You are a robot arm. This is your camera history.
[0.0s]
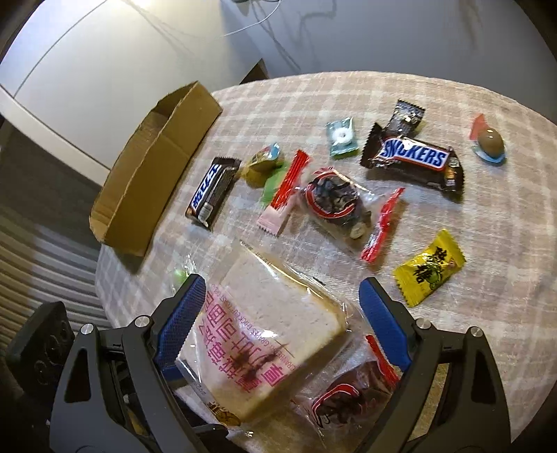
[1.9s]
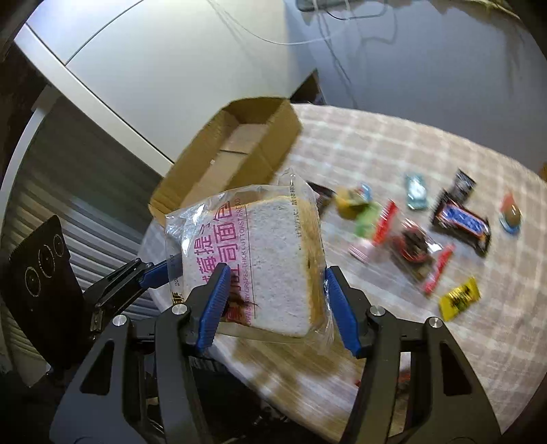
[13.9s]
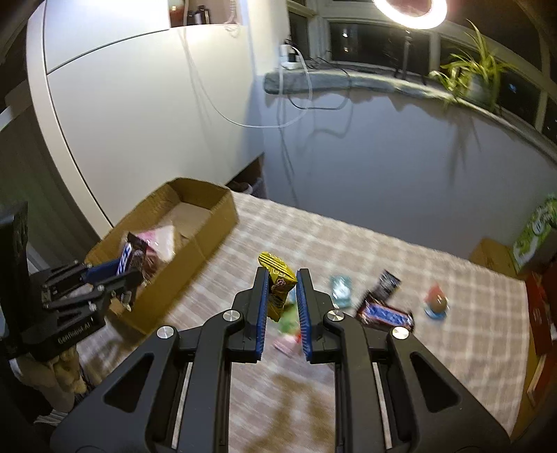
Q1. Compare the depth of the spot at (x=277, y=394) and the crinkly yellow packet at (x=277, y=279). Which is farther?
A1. The spot at (x=277, y=394) is deeper.

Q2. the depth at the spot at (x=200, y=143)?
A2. Estimated at 55.3cm.

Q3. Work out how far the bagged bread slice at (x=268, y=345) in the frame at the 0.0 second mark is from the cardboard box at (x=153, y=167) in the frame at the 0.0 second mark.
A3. Around 23.1cm, point to point.

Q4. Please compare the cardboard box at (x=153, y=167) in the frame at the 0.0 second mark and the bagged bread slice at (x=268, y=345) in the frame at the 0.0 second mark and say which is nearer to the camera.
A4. That would be the bagged bread slice.

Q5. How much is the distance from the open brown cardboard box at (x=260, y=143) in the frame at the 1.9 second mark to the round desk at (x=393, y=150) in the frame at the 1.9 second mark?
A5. Approximately 18.0cm.

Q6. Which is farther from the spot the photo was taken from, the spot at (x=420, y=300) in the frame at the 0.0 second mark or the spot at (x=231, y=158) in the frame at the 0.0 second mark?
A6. Looks like the spot at (x=231, y=158) in the frame at the 0.0 second mark.

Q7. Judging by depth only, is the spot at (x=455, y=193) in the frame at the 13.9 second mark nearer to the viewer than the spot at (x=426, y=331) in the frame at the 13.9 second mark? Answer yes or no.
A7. No.

